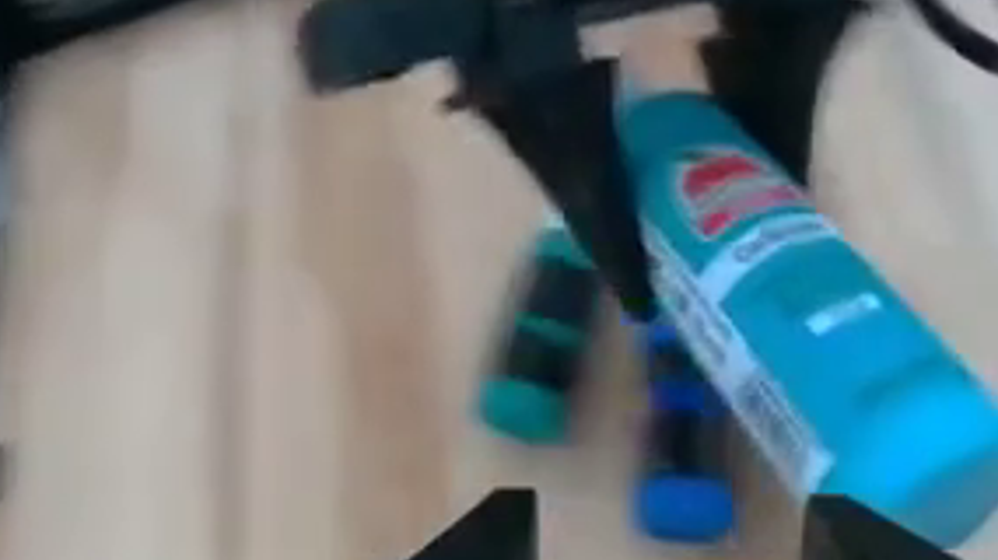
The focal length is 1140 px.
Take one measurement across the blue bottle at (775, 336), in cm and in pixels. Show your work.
Actual size ≈ 4.9 cm
Edge pixels: (718, 391), (859, 259)
Apparent size = √((859 − 718)² + (391 − 259)²) = 193 px
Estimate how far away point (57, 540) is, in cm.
47.9
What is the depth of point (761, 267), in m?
0.289
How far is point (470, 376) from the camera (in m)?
0.453
